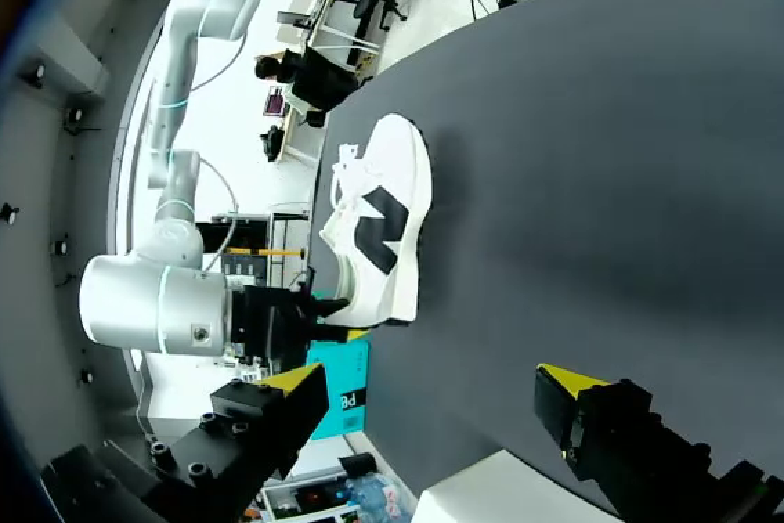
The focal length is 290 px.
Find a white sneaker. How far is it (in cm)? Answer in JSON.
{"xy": [371, 230], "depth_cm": 34.1}
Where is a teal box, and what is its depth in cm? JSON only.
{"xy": [346, 361], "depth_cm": 62.5}
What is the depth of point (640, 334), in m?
0.223
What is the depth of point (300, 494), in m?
2.044
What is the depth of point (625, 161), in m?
0.239
